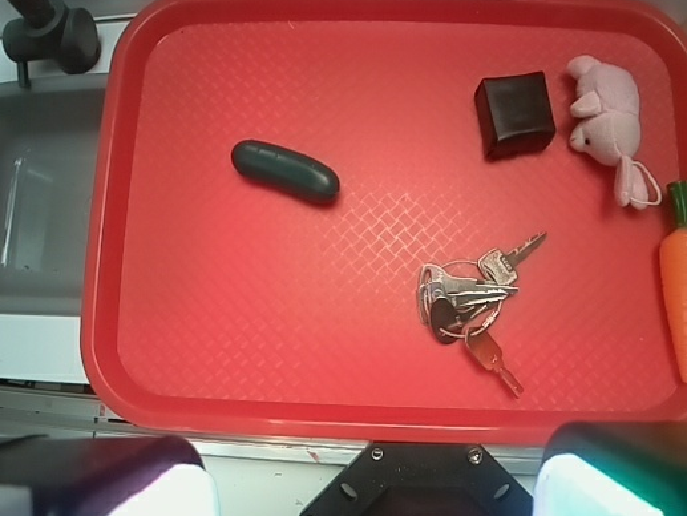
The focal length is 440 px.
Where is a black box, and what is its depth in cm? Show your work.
Pixel: (516, 112)
Endpoints: (507, 76), (522, 153)
Size in the image = √((522 − 507)² + (153 − 76)²) = 78 px
Real size ≈ 5.0 cm
Depth = focal length × real size ÷ size in the image = 440 × 5.0 ÷ 78 = 28.2 cm
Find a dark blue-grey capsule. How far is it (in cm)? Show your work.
Pixel: (286, 172)
Endpoints: (233, 150), (339, 191)
Size in the image = √((339 − 233)² + (191 − 150)²) = 114 px
Real size ≈ 7.5 cm
Depth = focal length × real size ÷ size in the image = 440 × 7.5 ÷ 114 = 28.9 cm
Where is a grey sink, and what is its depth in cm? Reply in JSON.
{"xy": [23, 205], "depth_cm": 31.9}
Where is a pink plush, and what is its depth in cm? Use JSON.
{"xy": [605, 107], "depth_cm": 26.6}
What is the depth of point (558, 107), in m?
0.295
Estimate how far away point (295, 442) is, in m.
0.284
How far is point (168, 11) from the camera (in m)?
0.304
